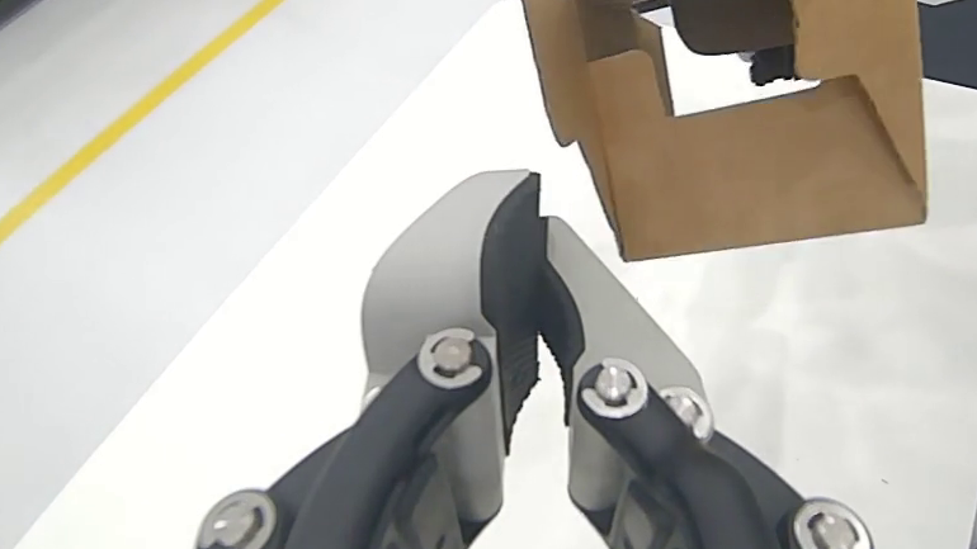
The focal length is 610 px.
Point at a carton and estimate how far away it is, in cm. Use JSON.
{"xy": [755, 185], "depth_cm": 16.1}
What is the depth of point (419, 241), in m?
0.107
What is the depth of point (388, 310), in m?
0.102
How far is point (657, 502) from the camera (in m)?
0.077
